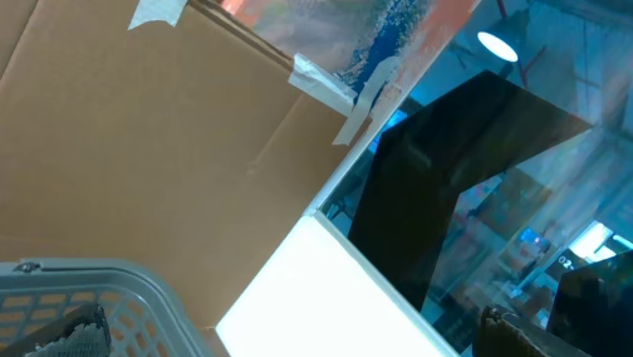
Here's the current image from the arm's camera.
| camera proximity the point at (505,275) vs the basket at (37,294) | The basket at (37,294) |
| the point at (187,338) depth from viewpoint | 47 centimeters |
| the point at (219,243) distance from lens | 76 centimeters |
